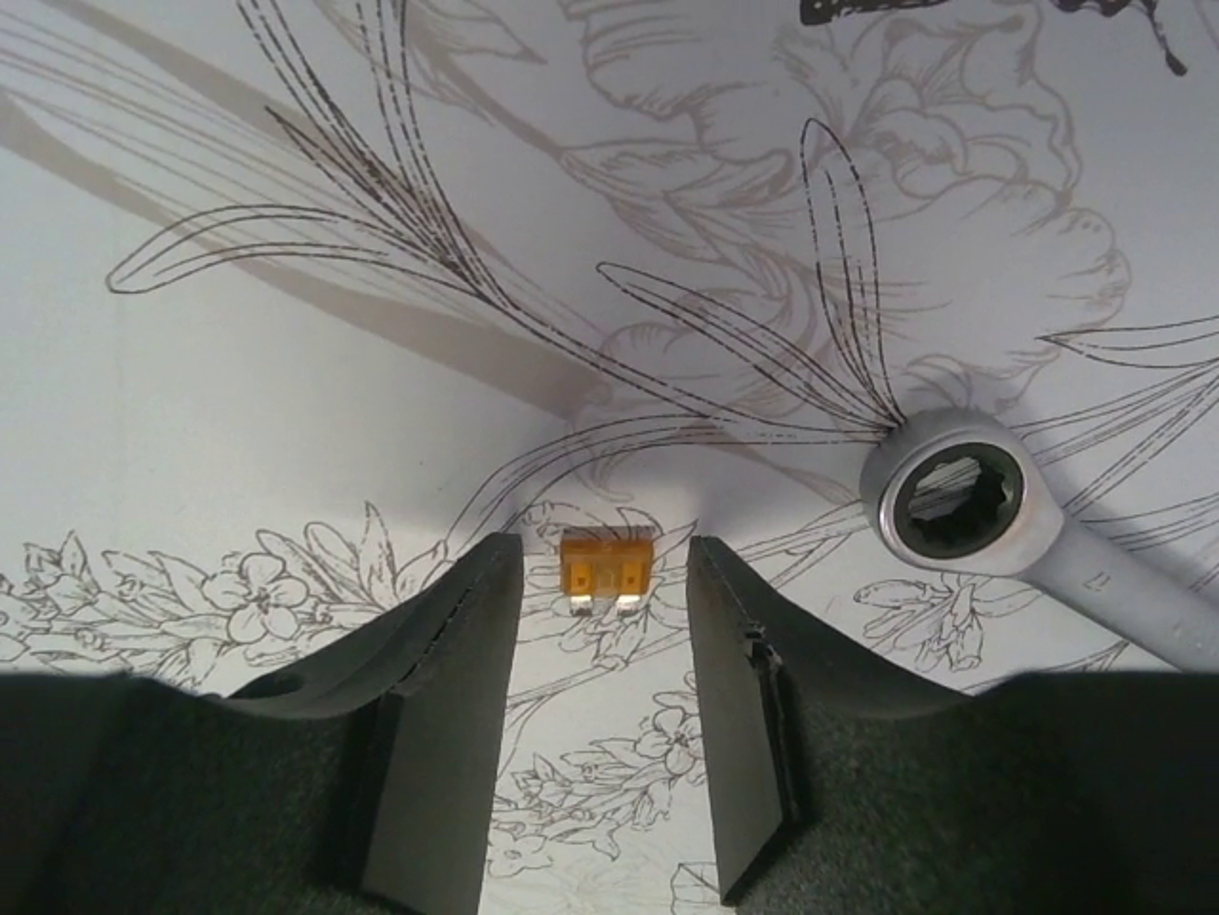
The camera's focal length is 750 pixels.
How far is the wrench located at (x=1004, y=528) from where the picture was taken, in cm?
Maybe 14.9 centimeters.
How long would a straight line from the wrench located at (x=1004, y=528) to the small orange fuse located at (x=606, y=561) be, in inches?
Approximately 3.2 inches.
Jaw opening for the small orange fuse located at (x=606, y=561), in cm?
It measures about 1.8 centimeters.
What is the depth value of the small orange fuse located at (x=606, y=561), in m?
Somewhere near 0.154 meters.
